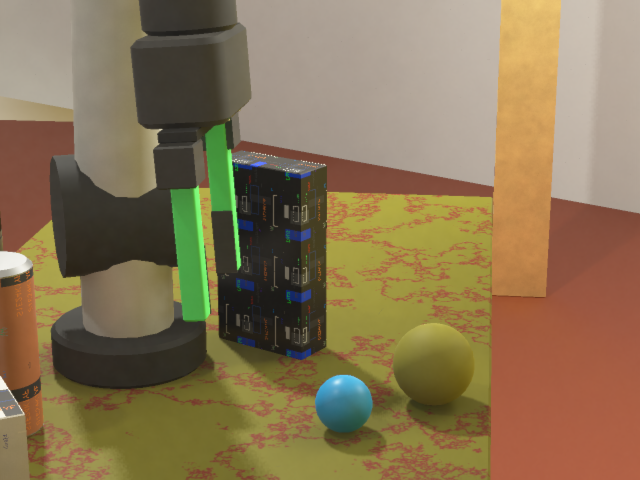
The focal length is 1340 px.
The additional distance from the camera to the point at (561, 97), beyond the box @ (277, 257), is 317.0 centimetres.
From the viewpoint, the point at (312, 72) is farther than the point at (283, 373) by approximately 378.8 centimetres.
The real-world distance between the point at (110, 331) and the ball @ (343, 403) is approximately 22.3 centimetres.
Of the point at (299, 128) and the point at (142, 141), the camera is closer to the point at (142, 141).
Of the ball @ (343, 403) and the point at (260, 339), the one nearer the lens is the ball @ (343, 403).
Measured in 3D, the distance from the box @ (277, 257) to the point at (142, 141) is 16.3 centimetres.
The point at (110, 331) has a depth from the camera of 109.1 centimetres.
